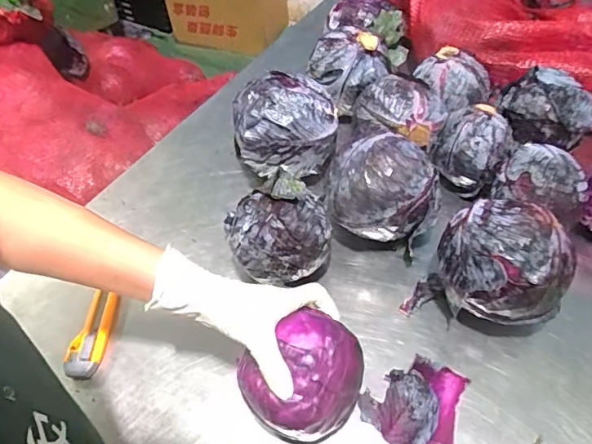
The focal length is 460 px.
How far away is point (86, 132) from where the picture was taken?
2.880 feet

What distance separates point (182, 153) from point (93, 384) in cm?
38.7

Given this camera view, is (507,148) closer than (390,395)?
No

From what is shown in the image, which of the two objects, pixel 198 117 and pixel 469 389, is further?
pixel 198 117

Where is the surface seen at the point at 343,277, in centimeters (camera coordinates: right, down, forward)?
(6.2, 7.2, 60.3)

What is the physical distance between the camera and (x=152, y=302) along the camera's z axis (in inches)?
15.74

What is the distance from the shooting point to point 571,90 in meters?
0.656

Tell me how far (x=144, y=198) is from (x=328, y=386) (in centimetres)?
43.1

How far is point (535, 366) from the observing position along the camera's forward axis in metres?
0.515

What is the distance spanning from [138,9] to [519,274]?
2464 mm

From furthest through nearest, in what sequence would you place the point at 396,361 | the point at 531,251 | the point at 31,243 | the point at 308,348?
1. the point at 396,361
2. the point at 531,251
3. the point at 308,348
4. the point at 31,243

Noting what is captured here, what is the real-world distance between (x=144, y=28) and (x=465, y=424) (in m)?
2.498

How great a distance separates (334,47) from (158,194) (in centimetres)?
35.9

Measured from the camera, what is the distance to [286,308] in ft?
1.441

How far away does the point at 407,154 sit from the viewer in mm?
553

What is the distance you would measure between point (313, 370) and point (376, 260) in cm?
24.3

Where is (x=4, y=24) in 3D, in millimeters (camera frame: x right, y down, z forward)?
(-643, -435, 1020)

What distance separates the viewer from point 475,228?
48.8 cm

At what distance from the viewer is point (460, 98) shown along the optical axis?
0.705 meters

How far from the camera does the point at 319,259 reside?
1.782 ft

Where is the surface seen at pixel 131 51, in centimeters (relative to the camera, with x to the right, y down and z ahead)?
(-47.0, -48.7, 131.6)

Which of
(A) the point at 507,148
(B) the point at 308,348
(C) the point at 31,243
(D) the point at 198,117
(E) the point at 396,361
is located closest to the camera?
(C) the point at 31,243

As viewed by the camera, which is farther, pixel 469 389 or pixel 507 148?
pixel 507 148
